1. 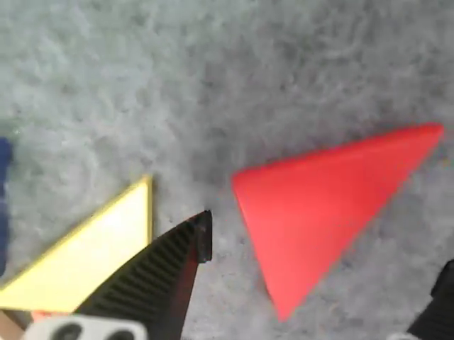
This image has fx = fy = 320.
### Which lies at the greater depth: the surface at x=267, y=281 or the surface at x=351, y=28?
The surface at x=267, y=281.

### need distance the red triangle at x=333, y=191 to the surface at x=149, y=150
6.8 cm.

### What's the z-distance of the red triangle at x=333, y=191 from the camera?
11.6 cm.

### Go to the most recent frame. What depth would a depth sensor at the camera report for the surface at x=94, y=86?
10.7 cm.

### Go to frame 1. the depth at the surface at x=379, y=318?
14.5 cm.

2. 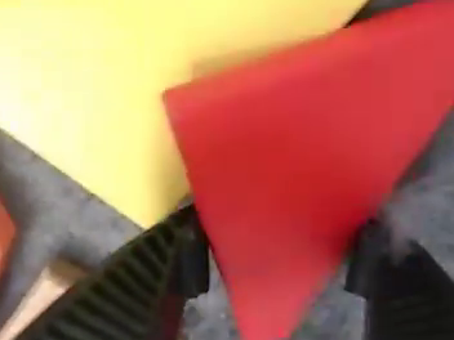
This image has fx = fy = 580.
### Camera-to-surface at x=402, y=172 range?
11.8 cm.

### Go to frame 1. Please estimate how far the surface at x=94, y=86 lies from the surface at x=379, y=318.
15.2 cm.

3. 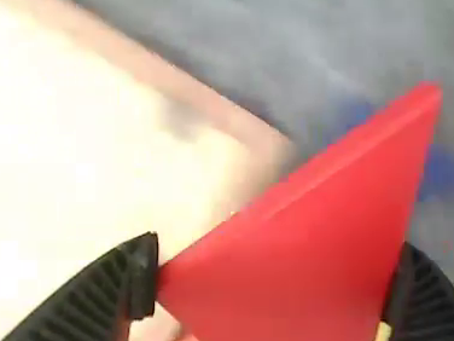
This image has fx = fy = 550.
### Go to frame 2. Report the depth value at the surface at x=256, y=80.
9.7 cm.

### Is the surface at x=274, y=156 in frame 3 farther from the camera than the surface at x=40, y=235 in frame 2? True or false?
True.

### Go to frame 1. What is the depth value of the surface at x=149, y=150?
11.5 cm.

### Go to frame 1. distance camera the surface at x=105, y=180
12.1 cm.

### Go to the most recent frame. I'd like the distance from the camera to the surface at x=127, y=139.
18.0 cm.

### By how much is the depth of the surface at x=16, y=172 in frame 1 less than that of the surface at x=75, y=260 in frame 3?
6.4 cm.

